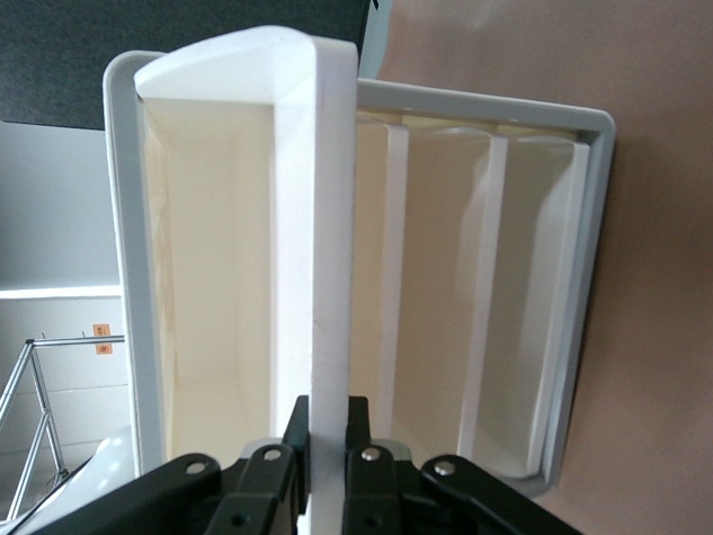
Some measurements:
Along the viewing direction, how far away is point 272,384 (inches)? 10.5 inches.
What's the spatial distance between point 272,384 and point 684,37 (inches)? 12.4 inches.
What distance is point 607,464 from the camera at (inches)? 11.6 inches.
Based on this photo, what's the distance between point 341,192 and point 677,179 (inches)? 9.2 inches.
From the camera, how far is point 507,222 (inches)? 11.7 inches.
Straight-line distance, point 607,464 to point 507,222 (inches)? 7.1 inches.
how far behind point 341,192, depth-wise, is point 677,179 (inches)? 5.2 inches.
